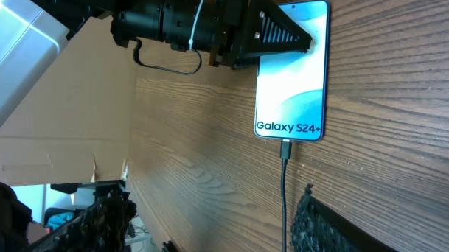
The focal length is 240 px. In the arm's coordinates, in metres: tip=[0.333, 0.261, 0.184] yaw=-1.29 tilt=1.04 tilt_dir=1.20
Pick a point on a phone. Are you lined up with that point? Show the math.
Phone: at (292, 76)
Spot straight below the gripper: (392, 174)
Offset right in the picture ≈ -0.089 m
Offset up in the picture ≈ 0.108 m
Picture right, in the arm's axes = (cos(yaw), sin(yaw)) = (cos(-1.29), sin(-1.29)) = (0.277, -0.961)
Picture up, in the arm's axes = (-sin(yaw), cos(yaw)) = (0.961, 0.277)
Move = offset right · picture right + offset up · picture up = -0.089 · (0.277, -0.961) + 0.108 · (0.961, 0.277) = (0.079, 0.115) m
New position = tip + move = (0.333, 0.261) + (0.079, 0.115) = (0.412, 0.376) m
Distance to move = √(0.079² + 0.115²) = 0.140 m
Lined up (within 0.02 m)? 0.140 ≥ 0.02, so no
